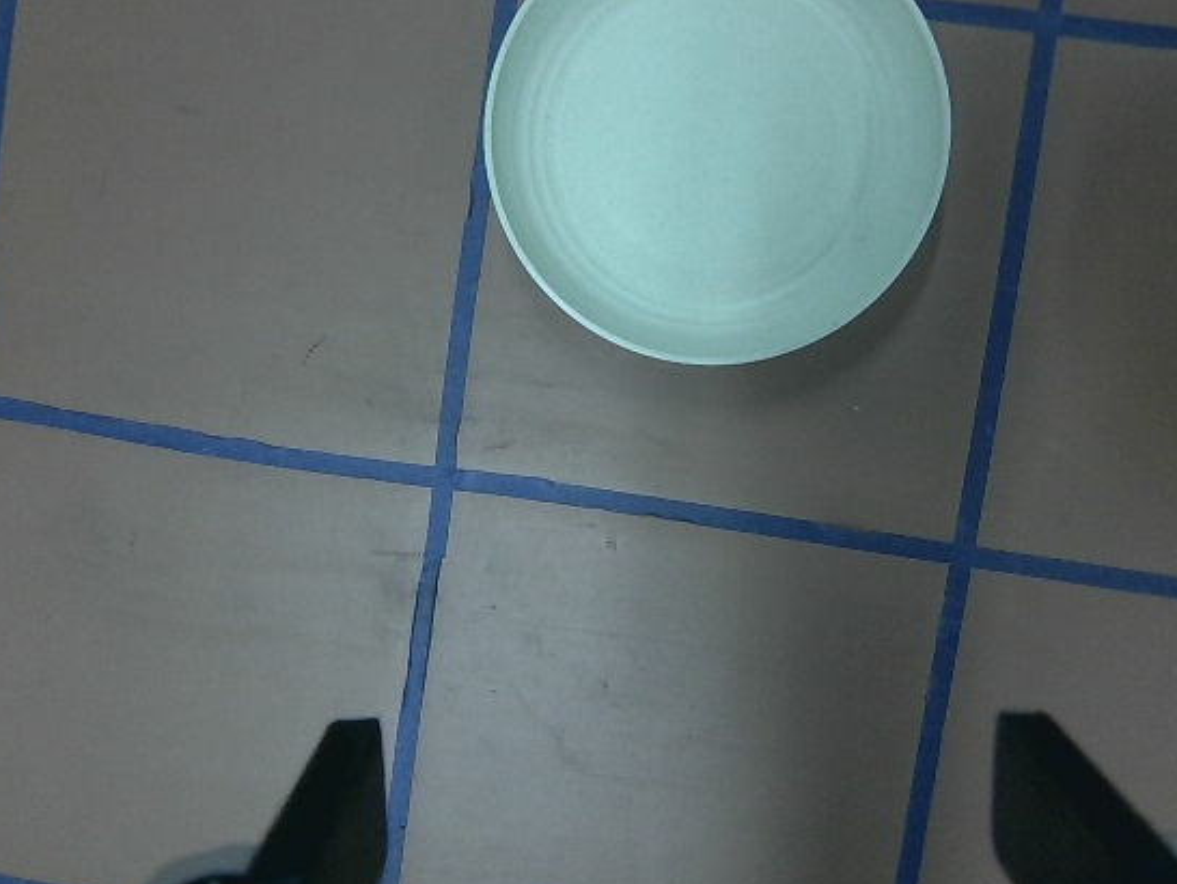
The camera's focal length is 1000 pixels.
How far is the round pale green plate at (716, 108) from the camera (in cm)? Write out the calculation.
True span ~ 20.1 cm
Edges: (486, 130), (949, 130)
Span in pixels = 949 - 486 = 463 px
Distance from the camera = focal length * true span / span in pixels = 1000 * 20.1 / 463 = 43.4 cm
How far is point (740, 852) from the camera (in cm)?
47.1
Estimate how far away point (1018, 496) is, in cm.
45.2
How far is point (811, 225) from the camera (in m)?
0.451
